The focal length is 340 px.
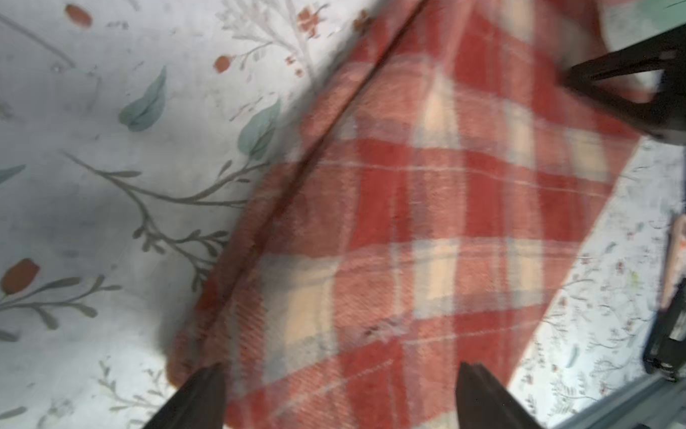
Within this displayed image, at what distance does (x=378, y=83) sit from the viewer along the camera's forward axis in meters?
0.159

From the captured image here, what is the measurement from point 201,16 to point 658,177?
0.597 metres

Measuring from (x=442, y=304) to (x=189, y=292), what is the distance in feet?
0.439

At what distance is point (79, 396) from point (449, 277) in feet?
0.577

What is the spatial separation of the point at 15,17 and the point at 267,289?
4.70 inches

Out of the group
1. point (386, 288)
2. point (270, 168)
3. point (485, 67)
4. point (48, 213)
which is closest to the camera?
point (48, 213)

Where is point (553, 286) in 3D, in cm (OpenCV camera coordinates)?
(16.3, 5.1, 27.0)

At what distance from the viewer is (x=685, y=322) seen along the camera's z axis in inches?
18.00

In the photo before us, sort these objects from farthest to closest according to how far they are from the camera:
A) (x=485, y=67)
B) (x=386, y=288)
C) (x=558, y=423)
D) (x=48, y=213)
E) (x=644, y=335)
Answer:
(x=644, y=335)
(x=558, y=423)
(x=485, y=67)
(x=386, y=288)
(x=48, y=213)

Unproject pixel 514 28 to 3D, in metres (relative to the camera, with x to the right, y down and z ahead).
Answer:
(0.126, -0.129, 0.245)

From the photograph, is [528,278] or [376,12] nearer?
[376,12]

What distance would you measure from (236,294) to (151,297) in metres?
0.033

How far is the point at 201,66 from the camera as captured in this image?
0.135 metres

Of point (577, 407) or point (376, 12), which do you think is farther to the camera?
point (577, 407)

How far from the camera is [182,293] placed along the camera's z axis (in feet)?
0.452

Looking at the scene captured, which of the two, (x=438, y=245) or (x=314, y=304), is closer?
(x=314, y=304)

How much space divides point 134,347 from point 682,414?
0.799m

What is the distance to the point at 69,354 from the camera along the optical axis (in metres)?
0.118

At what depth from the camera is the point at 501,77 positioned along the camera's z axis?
9.24 inches

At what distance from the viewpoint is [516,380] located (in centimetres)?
28.3

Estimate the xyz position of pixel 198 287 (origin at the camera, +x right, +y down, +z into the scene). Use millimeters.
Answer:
(-60, 28, 141)

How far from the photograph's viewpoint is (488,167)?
0.223 metres

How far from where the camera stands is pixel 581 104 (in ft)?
0.977
